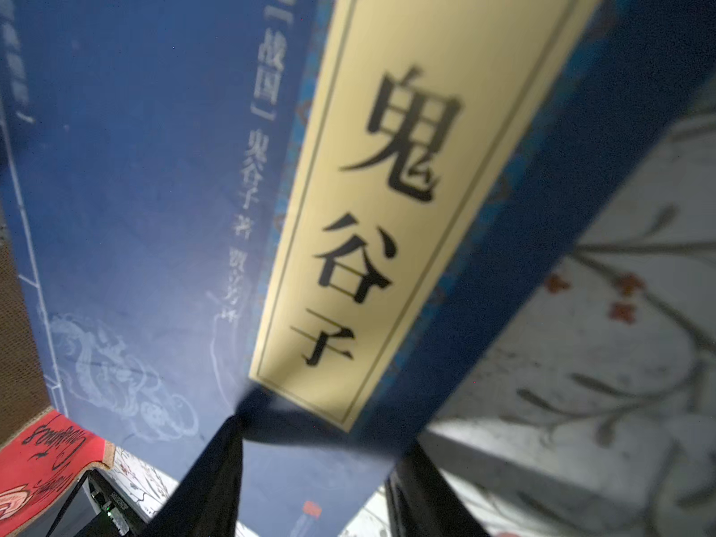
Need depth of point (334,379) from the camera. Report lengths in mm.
~66 mm
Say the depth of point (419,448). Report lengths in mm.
~80 mm
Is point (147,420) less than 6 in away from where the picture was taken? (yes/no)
yes
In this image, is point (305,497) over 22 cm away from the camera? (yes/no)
no
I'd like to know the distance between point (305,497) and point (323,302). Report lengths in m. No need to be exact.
~0.07 m
